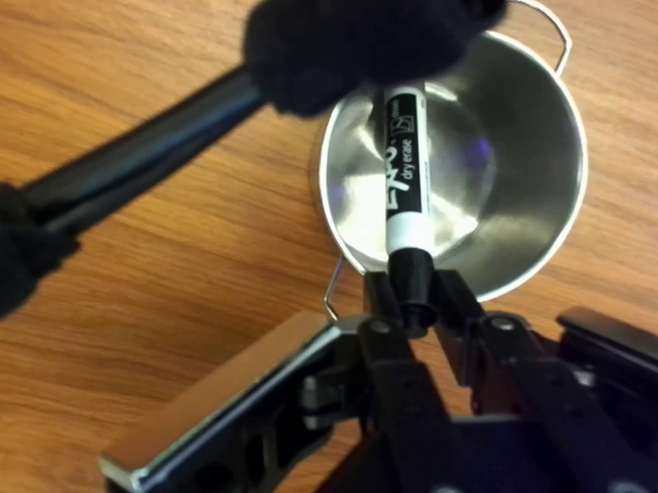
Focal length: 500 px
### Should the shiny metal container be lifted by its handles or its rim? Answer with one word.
Handles

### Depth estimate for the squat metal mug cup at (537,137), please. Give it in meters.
0.203

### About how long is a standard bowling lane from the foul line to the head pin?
It is 60 feet, or about 18.3 metres, long.

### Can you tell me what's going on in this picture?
A black robotic gripper is holding an Expo dry erase marker over a shiny metal pot on a wood-grain surface.

